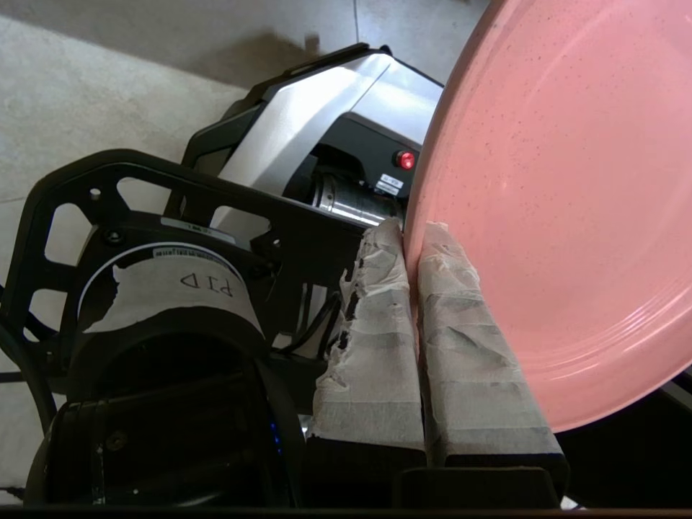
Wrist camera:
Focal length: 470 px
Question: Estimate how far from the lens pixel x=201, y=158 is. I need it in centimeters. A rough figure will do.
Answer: approximately 65 cm

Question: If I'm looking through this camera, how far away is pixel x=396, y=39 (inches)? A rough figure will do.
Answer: approximately 34 in

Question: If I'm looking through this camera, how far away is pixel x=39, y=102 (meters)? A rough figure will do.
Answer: approximately 0.74 m

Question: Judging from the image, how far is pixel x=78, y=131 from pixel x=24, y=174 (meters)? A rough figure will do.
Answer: approximately 0.11 m

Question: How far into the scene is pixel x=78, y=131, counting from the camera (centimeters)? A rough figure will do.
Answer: approximately 77 cm

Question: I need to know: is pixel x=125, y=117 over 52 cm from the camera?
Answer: yep

